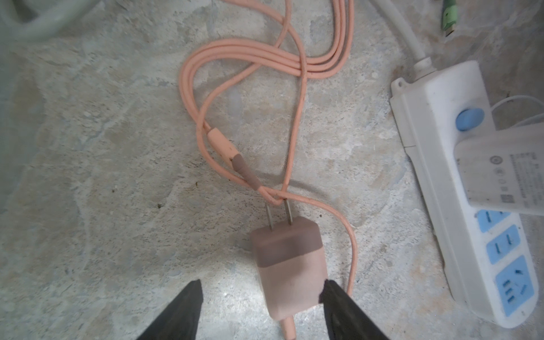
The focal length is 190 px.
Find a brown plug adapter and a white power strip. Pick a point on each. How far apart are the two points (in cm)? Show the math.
Brown plug adapter: pixel (288, 246), depth ≈ 11.1 cm
White power strip: pixel (480, 243), depth ≈ 13.8 cm
Gap across the image ≈ 14.4 cm
Depth gap = 13.8 - 11.1 = 2.7 cm
Distance = √(gap across the image² + depth gap²) = √(14.4² + 2.7²) = 14.7 cm
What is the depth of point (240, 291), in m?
0.131
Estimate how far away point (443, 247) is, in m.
0.158
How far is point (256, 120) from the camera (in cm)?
13.1
